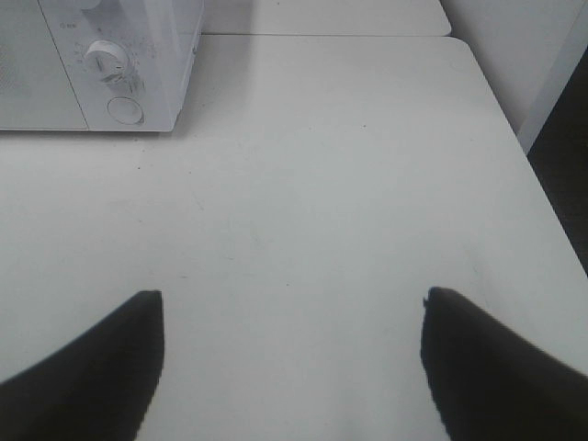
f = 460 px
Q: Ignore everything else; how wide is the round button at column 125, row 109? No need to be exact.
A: 4 centimeters
